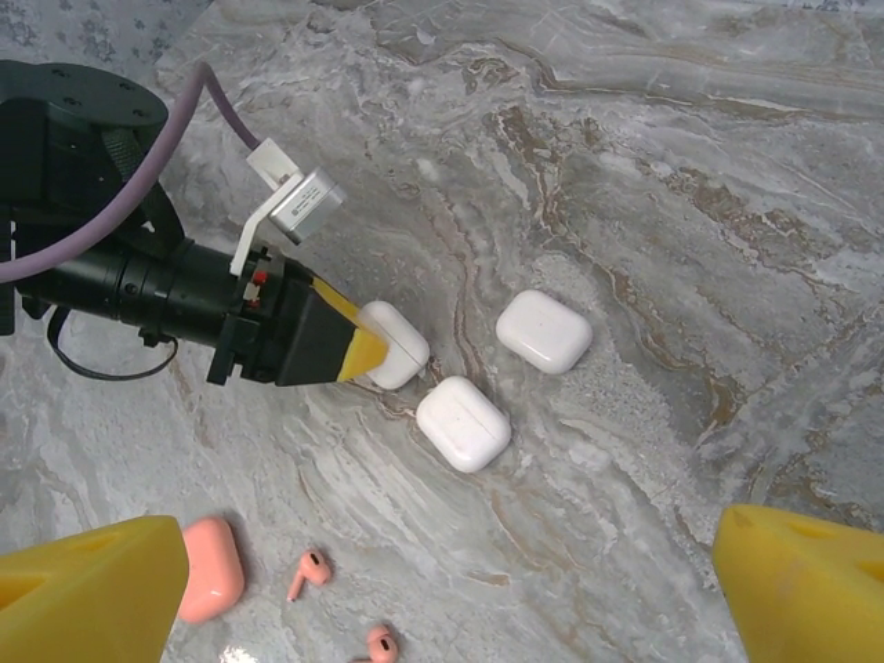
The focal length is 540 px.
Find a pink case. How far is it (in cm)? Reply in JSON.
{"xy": [216, 583], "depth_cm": 33.0}
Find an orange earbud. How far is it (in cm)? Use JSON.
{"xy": [314, 569], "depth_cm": 32.7}
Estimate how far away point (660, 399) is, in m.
0.330
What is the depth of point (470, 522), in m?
0.327
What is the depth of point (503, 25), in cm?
52.6
